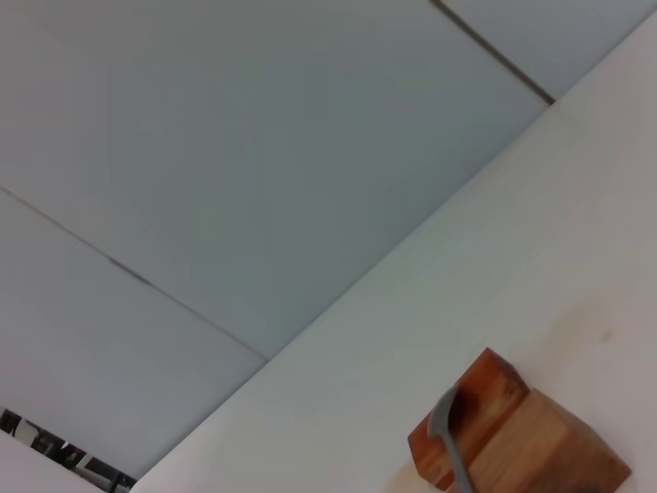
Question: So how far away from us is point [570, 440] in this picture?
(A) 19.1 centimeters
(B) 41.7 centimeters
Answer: (A)

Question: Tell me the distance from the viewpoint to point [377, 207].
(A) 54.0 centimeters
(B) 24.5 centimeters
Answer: (A)

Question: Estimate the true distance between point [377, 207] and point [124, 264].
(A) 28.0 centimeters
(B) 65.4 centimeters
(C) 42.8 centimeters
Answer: (A)

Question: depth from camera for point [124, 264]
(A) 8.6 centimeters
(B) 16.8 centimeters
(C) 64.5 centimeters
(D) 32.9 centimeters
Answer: (C)

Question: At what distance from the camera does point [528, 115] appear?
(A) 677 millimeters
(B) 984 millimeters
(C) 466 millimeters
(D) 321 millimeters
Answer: (C)

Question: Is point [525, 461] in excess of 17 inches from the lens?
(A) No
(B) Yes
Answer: (A)

